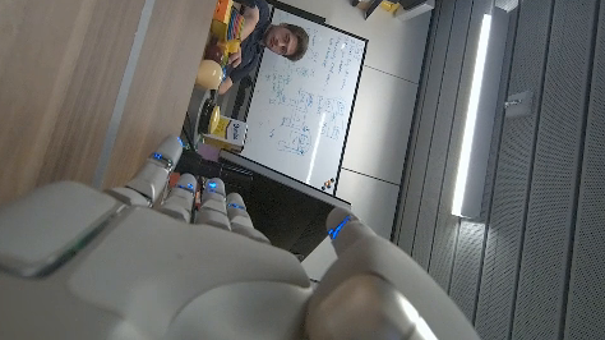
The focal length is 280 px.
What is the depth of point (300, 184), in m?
0.733
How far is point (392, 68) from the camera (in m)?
2.400
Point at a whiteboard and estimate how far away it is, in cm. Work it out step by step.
Pixel: (305, 114)
Edge pixels: (254, 88), (353, 110)
Apparent size = sqrt((353 - 254)**2 + (110 - 88)**2) = 101 px
Actual size ~ 75.0 cm
Distance = focal length * actual size / apparent size = 280 * 75.0 / 101 = 207.9 cm
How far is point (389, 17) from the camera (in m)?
2.401
